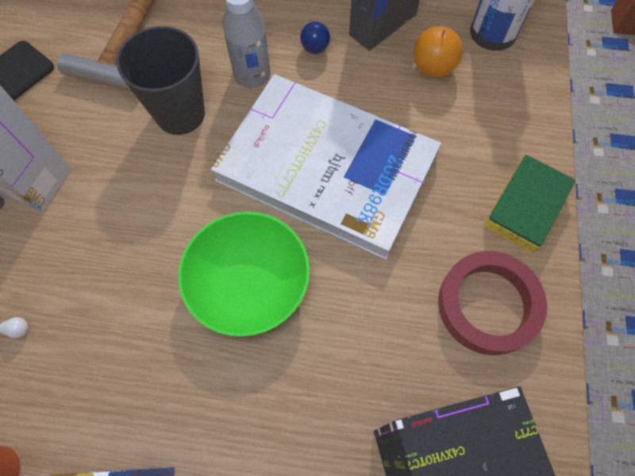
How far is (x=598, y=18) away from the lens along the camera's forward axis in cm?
194.5

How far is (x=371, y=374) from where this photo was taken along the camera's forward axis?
54.6 centimetres

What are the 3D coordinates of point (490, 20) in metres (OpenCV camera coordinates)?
(0.217, -0.274, 0.667)

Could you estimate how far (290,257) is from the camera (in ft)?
1.893

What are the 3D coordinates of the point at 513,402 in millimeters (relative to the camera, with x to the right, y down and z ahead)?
(139, 117, 376)

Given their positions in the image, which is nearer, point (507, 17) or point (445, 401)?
point (445, 401)

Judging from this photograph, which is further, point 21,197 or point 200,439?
point 21,197

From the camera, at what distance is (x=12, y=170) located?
54.9cm

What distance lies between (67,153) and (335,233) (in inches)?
13.50

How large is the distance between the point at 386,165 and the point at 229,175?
180 millimetres

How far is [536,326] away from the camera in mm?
540

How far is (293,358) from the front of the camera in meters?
0.552

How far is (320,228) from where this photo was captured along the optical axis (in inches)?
23.92

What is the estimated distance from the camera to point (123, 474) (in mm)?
378

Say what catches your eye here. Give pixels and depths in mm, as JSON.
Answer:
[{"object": "bowl", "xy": [244, 274], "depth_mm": 584}, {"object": "bottle", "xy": [246, 43], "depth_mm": 610}, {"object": "ball", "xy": [315, 37], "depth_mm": 671}]

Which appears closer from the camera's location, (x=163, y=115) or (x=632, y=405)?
(x=163, y=115)

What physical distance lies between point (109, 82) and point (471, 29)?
47.8cm

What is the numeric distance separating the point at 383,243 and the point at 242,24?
291 mm
